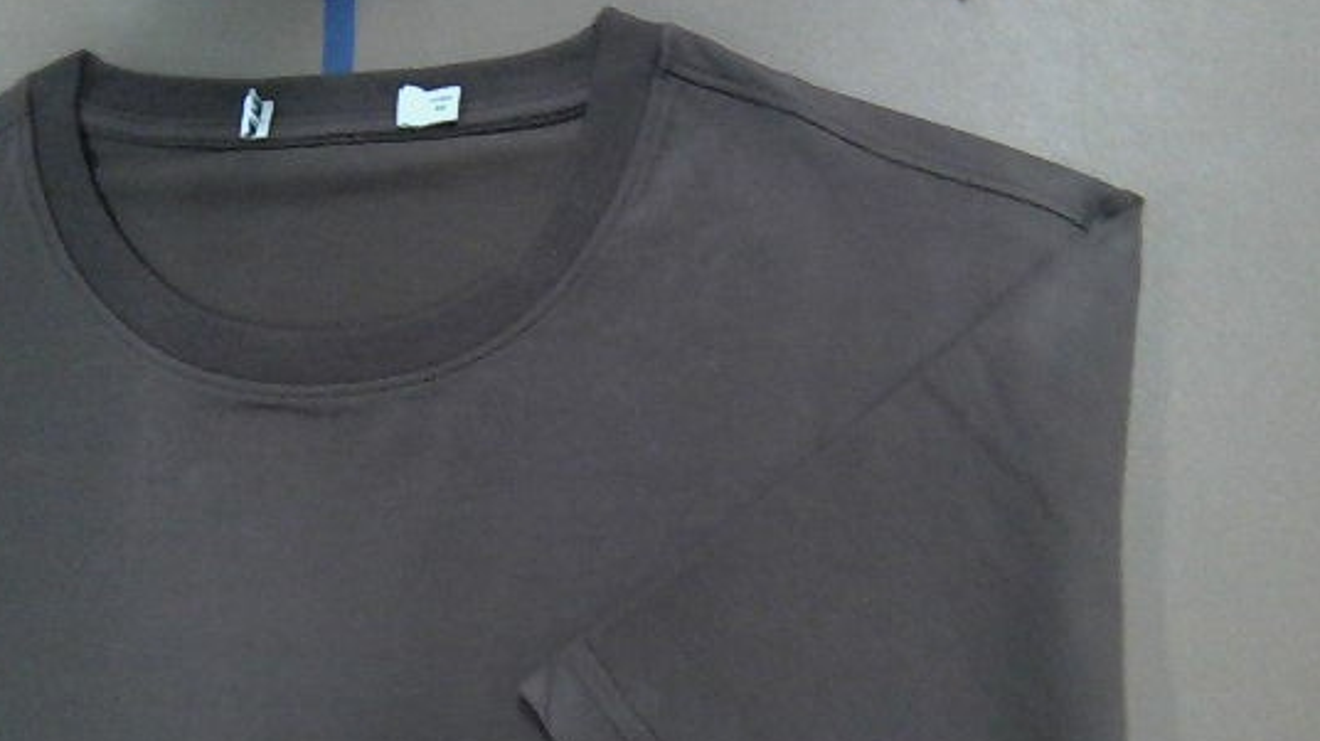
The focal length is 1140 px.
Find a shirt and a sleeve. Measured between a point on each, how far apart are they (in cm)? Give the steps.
Shirt: at (474, 589), depth ≈ 31.6 cm
Sleeve: at (845, 724), depth ≈ 29.3 cm
Difference in the image plane ≈ 10.3 cm
Depth difference = 31.6 − 29.3 = 2.3 cm
Straight-line distance = √(difference in the image plane² + depth difference²) = √(10.3² + 2.3²) = 10.6 cm
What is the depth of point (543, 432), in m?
0.32
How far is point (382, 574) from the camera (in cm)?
32.0
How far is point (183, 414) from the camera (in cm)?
33.8
